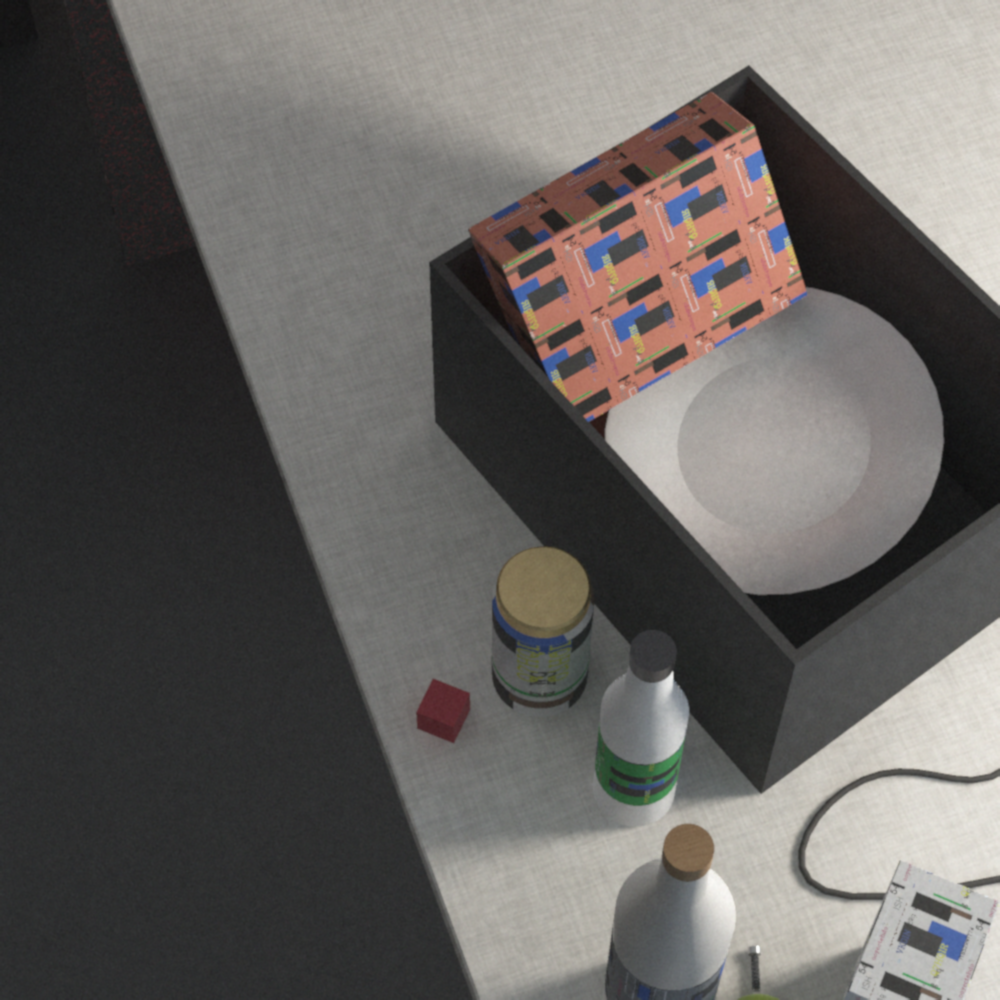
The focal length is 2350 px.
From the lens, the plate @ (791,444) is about 1.73 m away.
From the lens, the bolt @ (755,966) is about 1.65 m away.
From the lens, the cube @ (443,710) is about 1.72 m away.
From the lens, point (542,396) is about 1.64 m away.
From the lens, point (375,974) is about 2.51 m away.
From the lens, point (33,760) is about 2.63 m away.
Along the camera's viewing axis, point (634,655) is 1.52 m out.
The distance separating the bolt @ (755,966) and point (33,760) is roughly 1.21 m.
